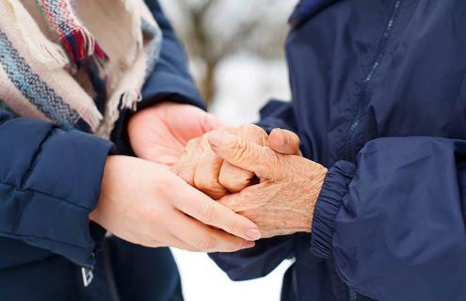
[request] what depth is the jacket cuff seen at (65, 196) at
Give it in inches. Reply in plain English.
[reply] From the lens, the jacket cuff seen at (65, 196) is about 30.8 in away.
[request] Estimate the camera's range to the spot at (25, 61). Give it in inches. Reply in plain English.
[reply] From the lens, the spot at (25, 61) is about 32.9 in away.
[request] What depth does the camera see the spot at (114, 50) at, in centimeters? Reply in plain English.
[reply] The camera sees the spot at (114, 50) at a depth of 95.8 cm.
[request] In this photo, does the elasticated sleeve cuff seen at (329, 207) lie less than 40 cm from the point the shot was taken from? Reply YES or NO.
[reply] NO
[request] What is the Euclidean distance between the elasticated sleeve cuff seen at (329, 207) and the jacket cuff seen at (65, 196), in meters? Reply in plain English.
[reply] From the elasticated sleeve cuff seen at (329, 207) to the jacket cuff seen at (65, 196) it is 0.264 m.
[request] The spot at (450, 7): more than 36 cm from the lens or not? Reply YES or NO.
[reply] YES
